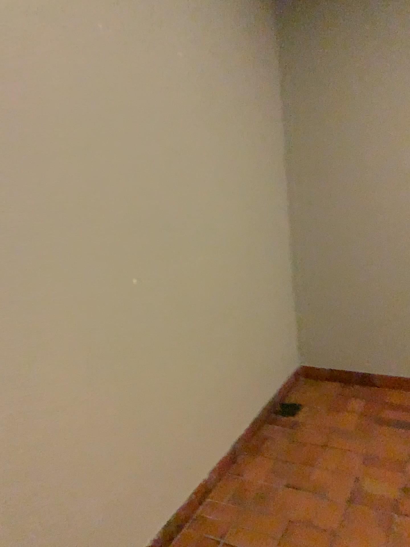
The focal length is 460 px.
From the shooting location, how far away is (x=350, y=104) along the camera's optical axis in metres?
2.80

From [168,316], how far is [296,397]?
1.41 metres

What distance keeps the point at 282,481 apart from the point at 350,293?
1.35 metres

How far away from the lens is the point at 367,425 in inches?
101

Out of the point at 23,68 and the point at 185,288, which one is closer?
the point at 23,68

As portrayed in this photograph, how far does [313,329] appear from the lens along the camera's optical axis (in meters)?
3.21

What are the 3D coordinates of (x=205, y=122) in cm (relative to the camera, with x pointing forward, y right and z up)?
(226, 0, 72)

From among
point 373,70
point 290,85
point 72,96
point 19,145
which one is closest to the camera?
point 19,145

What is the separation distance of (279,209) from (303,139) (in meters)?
0.48

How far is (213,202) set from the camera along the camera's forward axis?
233 centimetres

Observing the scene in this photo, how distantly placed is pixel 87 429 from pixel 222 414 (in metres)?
1.05

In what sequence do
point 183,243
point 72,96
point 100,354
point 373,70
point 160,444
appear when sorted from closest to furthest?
point 72,96, point 100,354, point 160,444, point 183,243, point 373,70

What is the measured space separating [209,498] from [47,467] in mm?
990

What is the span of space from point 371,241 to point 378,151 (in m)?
0.55

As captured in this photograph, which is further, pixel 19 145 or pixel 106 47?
pixel 106 47

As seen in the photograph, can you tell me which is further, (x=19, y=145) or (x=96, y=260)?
(x=96, y=260)

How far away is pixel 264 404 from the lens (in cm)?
288

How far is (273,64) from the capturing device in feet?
9.91

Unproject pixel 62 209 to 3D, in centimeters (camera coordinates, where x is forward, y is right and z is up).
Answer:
(141, -44, 18)

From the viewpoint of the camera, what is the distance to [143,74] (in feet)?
5.90

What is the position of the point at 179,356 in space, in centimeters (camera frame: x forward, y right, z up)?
(203, -11, -40)

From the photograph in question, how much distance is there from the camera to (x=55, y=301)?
139 centimetres

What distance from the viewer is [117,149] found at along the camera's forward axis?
1.65 m
